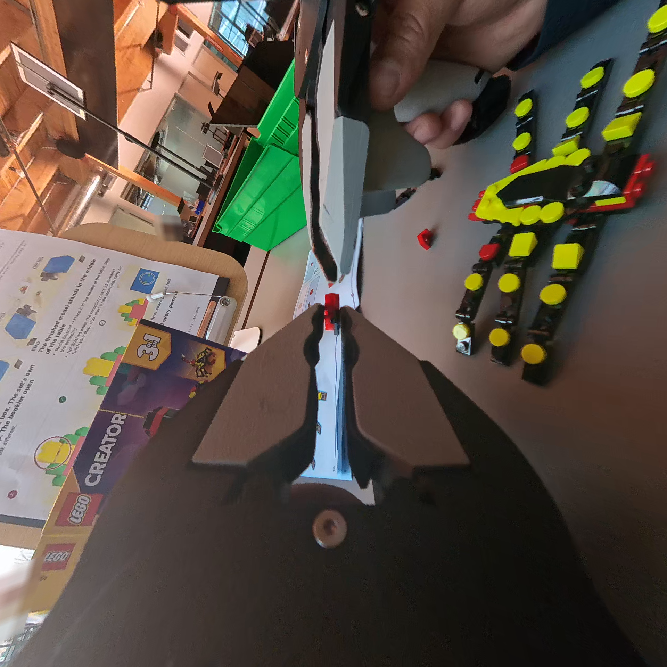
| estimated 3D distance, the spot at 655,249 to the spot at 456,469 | 11cm |
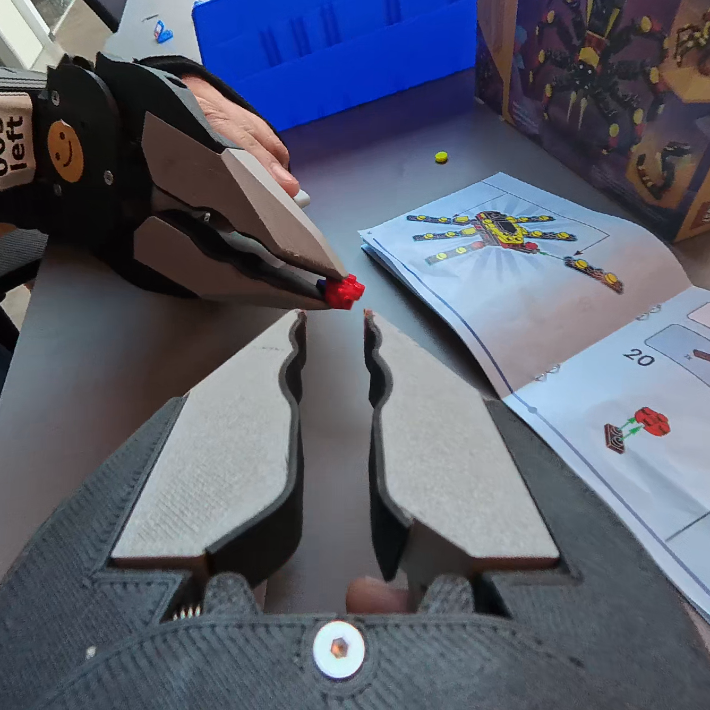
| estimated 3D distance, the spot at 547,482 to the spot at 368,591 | 10cm |
